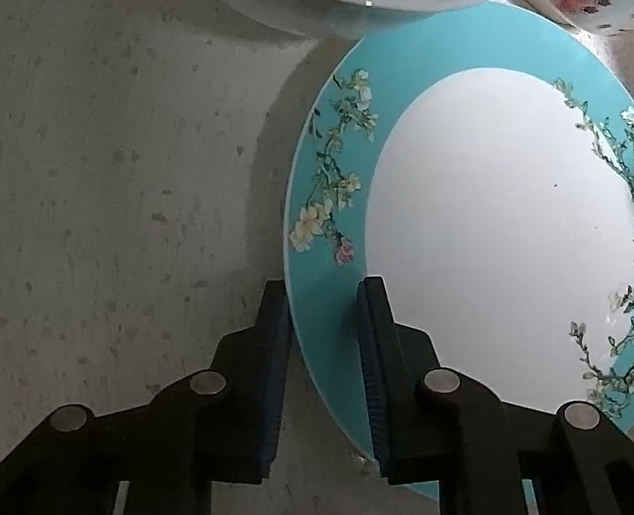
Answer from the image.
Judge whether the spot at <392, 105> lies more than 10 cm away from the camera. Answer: yes
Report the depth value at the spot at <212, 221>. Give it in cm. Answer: around 12.9 cm
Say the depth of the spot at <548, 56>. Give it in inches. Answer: around 6.9 in
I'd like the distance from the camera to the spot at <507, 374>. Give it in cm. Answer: around 14.9 cm
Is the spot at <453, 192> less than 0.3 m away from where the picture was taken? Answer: yes
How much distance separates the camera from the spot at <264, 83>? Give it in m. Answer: around 0.138 m
